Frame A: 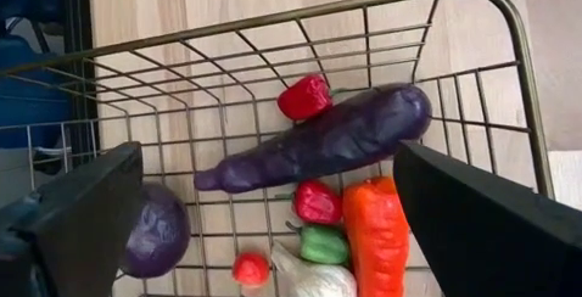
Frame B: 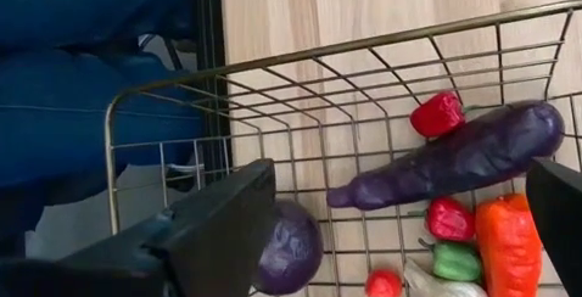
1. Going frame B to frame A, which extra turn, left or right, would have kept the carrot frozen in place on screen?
Left.
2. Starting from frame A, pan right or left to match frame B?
Left.
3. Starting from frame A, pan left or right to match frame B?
Left.
